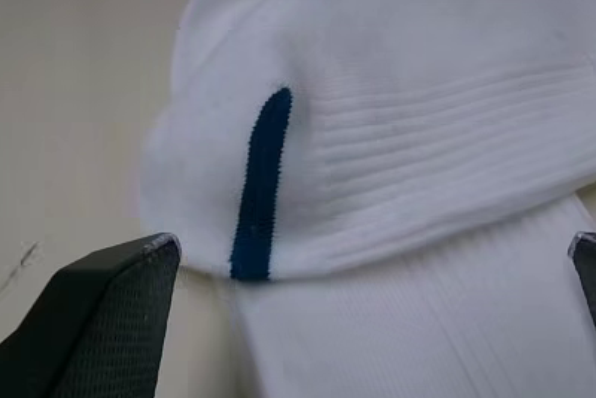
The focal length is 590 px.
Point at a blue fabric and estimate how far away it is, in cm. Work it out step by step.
Pixel: (260, 194)
Endpoints: (248, 279), (272, 96)
Size in the image = √((272 − 248)² + (279 − 96)²) = 185 px
Actual size ≈ 3.9 cm
Depth = focal length × actual size ÷ size in the image = 590 × 3.9 ÷ 185 = 12.4 cm
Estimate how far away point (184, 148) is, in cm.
12.9
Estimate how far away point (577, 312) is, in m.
0.107
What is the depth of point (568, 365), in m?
0.102
